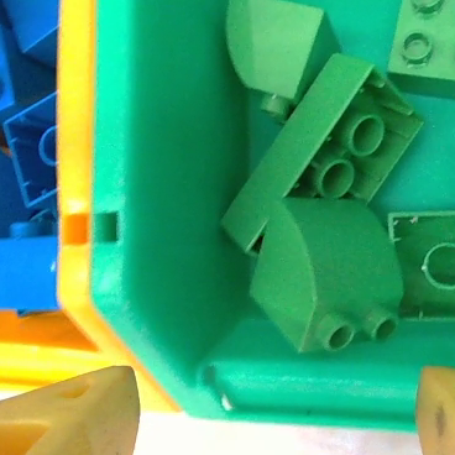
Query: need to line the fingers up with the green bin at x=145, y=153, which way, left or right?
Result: Left
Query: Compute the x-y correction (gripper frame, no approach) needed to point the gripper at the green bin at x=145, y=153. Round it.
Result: Left by 3 cm, then up by 4 cm
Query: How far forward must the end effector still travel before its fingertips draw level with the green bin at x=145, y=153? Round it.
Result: About 4 cm
